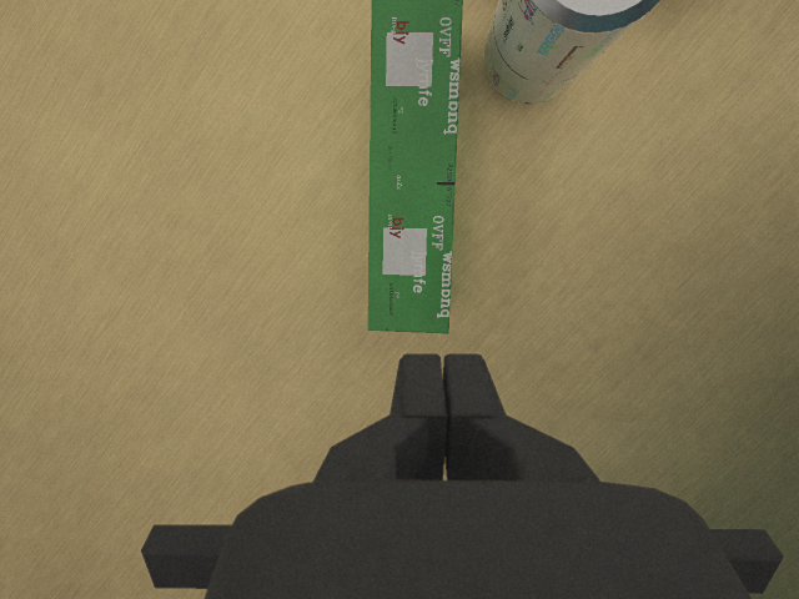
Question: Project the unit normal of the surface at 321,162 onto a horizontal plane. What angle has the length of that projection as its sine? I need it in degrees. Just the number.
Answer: 0

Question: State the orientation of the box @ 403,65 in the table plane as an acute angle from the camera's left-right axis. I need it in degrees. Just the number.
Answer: 89

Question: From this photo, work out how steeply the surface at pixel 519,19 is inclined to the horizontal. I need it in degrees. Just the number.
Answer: 90

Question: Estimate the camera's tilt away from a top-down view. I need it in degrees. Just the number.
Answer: 12

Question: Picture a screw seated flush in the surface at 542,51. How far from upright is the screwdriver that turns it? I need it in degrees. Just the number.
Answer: 90

